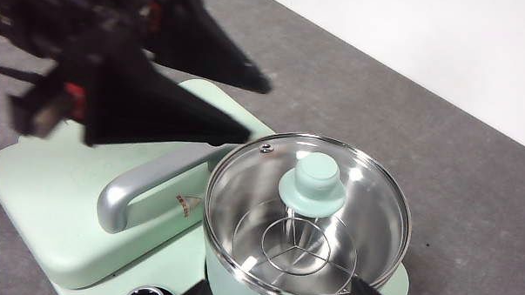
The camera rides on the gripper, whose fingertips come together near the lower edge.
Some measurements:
- the pot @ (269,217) forward distance from tips along the approach axis: 20.2 centimetres
- lateral move to align with the pot: 0.9 centimetres to the left
